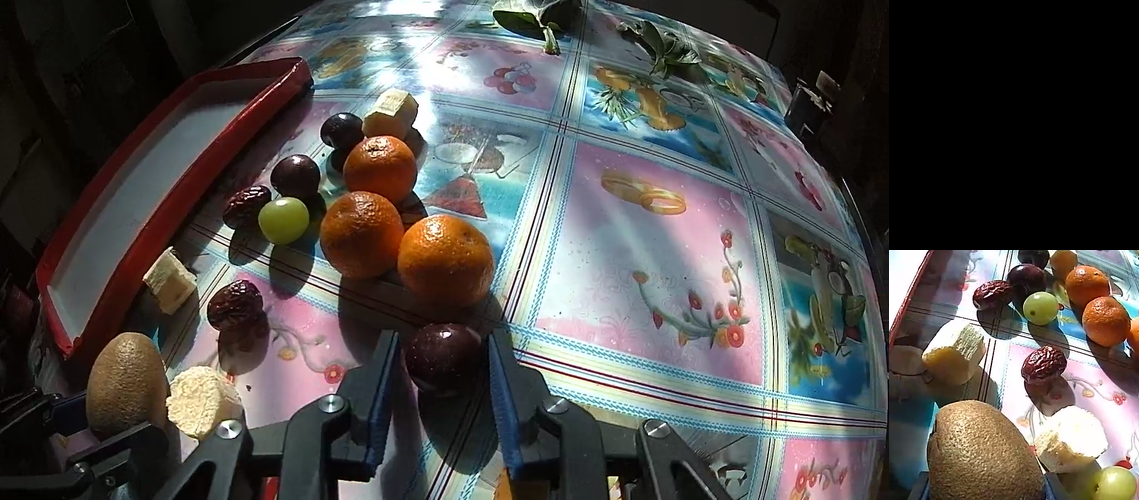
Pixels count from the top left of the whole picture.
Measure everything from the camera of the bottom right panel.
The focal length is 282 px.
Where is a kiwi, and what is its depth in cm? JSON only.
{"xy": [985, 470], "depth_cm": 9.9}
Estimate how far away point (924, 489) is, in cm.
10.2
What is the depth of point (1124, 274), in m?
0.26
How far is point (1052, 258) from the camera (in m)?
0.22
